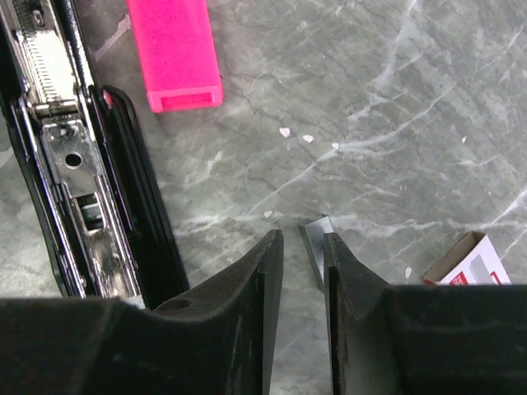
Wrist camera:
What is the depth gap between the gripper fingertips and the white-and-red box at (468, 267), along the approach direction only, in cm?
0.7 cm
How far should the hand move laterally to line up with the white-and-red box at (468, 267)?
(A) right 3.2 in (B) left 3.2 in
(A)
